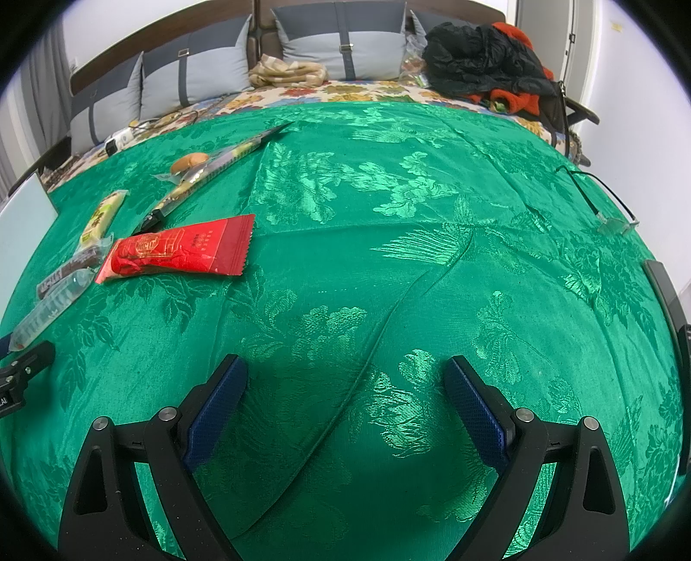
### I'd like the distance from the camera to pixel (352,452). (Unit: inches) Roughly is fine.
4 in

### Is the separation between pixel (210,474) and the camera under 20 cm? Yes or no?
yes

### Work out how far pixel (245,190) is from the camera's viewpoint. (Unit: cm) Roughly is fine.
21 cm

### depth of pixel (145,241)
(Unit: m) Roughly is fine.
0.14 m

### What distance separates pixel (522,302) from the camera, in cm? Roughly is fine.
13 cm

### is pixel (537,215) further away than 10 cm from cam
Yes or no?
yes

